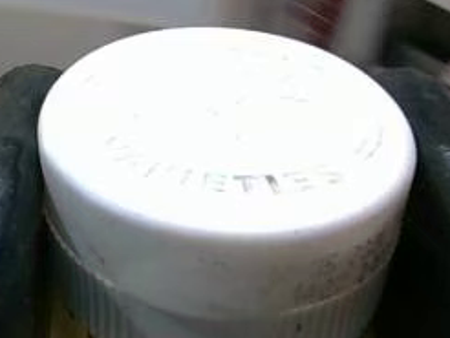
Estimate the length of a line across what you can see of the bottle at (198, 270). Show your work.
Actual size: about 3.0 cm
Endpoints: (56, 270), (382, 272)
Apparent size = sqrt((382 - 56)^2 + (272 - 270)^2) = 326 px
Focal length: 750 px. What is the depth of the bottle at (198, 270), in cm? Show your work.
Distance = focal length * actual size / apparent size = 750 * 3.0 / 326 = 6.9 cm
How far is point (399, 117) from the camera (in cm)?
7.1
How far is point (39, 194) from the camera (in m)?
0.07
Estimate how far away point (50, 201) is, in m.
0.07
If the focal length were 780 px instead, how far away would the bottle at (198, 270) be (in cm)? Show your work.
Distance = focal length * actual size / apparent size = 780 * 3.0 / 326 = 7.2 cm
